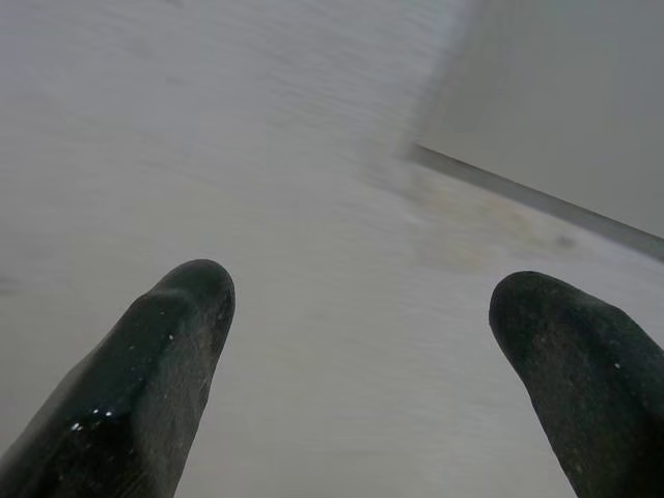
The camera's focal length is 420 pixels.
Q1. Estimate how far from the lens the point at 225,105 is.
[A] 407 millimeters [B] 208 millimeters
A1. B

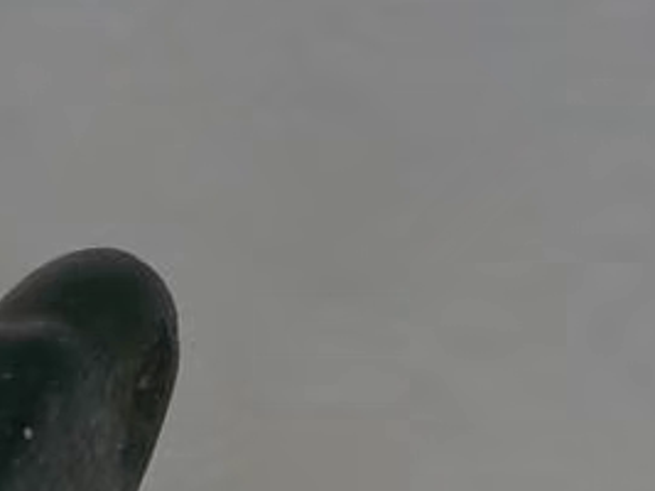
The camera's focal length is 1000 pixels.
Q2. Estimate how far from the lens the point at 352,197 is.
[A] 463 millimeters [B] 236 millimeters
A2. B

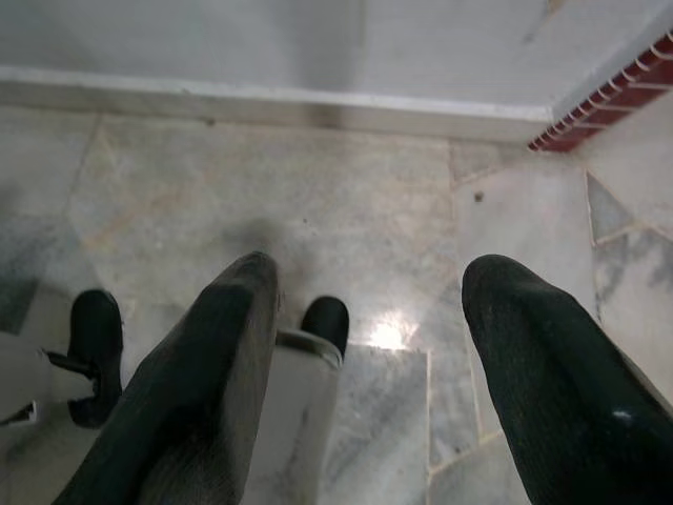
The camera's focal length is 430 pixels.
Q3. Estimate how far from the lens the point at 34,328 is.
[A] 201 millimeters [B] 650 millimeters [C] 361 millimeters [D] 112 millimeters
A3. B

